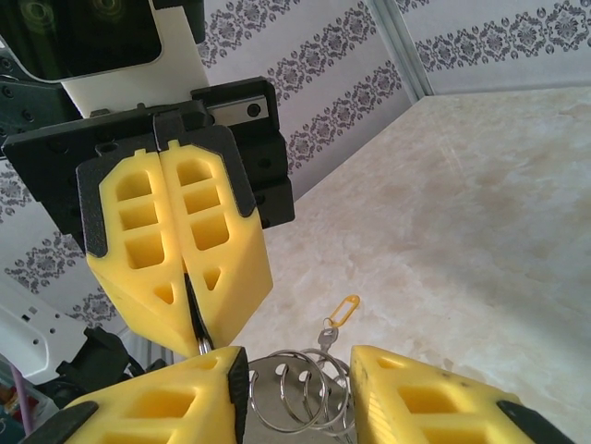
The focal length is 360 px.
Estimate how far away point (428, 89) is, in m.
0.82
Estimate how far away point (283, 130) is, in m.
0.77
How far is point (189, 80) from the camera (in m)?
0.15
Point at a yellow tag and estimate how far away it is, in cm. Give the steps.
Position in the image: (352, 301)
Opposite edges: (332, 326), (357, 295)
Apparent size = √((357 − 332)² + (326 − 295)²) = 40 px
True size ≈ 4.8 cm
Distance = focal length × true size ÷ apparent size = 360 × 4.8 ÷ 40 = 43.2 cm
